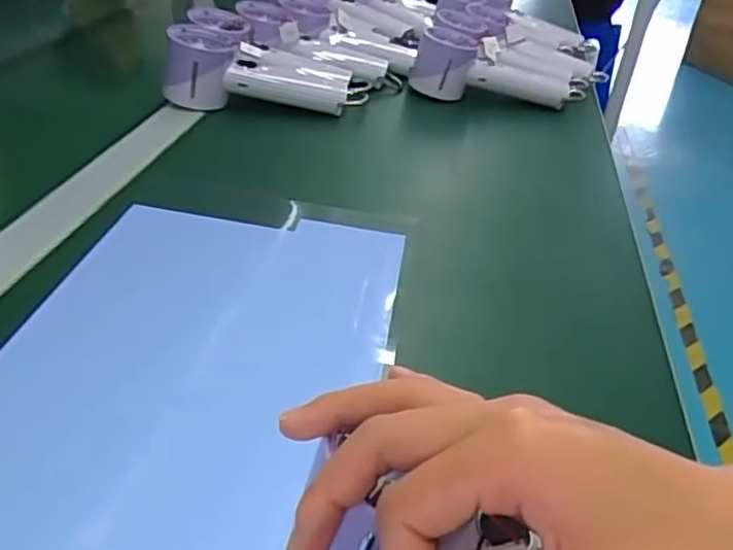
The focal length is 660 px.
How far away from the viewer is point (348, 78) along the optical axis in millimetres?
682

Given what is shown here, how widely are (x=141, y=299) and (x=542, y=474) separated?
370 millimetres

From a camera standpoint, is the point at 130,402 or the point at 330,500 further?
the point at 130,402

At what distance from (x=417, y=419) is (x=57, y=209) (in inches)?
14.57

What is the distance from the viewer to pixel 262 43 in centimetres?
68.5

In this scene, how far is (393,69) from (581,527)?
642 millimetres

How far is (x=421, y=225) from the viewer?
501 mm

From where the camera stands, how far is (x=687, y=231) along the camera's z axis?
195.1 cm

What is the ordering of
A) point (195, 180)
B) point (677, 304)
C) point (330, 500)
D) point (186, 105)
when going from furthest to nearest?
1. point (677, 304)
2. point (186, 105)
3. point (195, 180)
4. point (330, 500)

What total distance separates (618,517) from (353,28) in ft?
2.347

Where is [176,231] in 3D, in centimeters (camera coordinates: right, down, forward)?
(-13.8, -3.2, 48.0)

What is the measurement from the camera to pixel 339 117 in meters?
0.649

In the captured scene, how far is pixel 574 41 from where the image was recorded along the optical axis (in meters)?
0.929

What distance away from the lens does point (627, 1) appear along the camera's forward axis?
2.404m

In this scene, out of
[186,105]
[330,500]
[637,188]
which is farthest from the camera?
[637,188]

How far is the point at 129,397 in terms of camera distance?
18.50 inches

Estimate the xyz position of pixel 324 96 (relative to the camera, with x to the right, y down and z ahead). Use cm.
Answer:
(-4.1, -17.5, 64.6)

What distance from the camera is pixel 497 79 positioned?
0.721 meters

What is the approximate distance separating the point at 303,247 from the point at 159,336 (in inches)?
4.84

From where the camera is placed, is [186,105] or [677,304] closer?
[186,105]

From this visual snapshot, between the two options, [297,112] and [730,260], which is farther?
[730,260]

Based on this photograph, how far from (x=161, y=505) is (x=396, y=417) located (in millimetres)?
310

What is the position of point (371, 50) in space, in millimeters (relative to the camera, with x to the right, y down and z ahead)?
(5, -254, 750)
